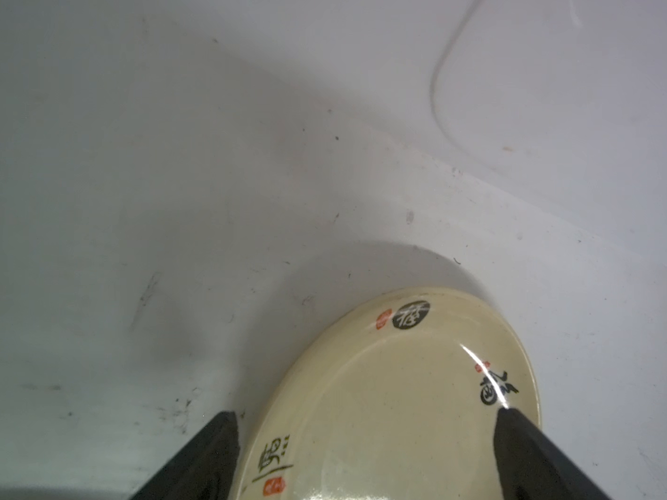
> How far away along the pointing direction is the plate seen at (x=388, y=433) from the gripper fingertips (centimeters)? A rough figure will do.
3 cm
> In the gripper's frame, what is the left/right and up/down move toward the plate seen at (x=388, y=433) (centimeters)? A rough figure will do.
right by 1 cm / down by 5 cm
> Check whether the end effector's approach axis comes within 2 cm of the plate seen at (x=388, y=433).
nope
